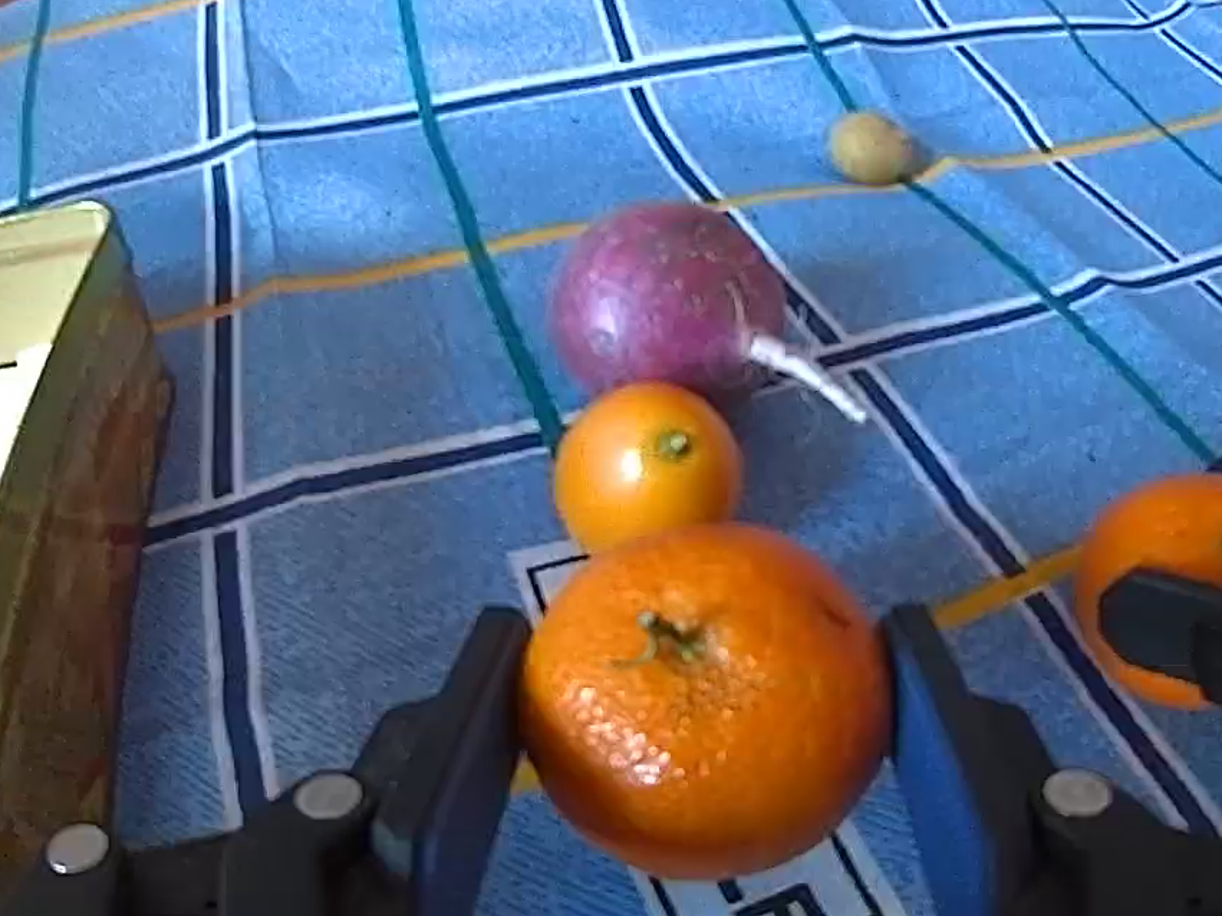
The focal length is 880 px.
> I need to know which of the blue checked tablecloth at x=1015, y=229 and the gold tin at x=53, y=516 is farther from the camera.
blue checked tablecloth
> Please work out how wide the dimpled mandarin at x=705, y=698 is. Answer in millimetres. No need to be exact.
45
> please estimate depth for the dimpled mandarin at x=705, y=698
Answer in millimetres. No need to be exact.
92
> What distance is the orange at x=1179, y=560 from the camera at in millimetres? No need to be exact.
135
